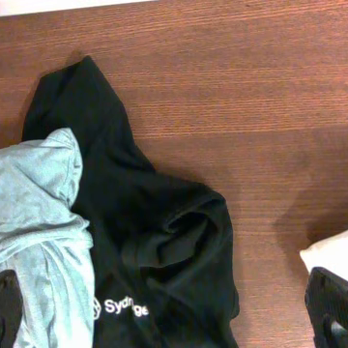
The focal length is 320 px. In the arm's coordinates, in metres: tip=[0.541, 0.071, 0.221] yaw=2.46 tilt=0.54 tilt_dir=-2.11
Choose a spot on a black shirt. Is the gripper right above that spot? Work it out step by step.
Black shirt: pixel (147, 222)
Where the gripper would land: (182, 228)
Error right in the image ≈ -0.034 m
Error up in the image ≈ 0.004 m
Image right, in the arm's axes = (cos(yaw), sin(yaw)) = (cos(2.46), sin(2.46)) = (-0.777, 0.630)
Image up, in the arm's axes = (-sin(yaw), cos(yaw)) = (-0.630, -0.777)
Move = error right × image right + error up × image up = -0.034 × (-0.777, 0.630) + 0.004 × (-0.630, -0.777) = (0.024, -0.025) m
Goal = tip + move = (0.541, 0.071) + (0.024, -0.025) = (0.565, 0.046) m
Distance to move = √(0.024² + (-0.025)²) = 0.035 m
Lined up (within 0.02 m)? 0.035 ≥ 0.02, so no
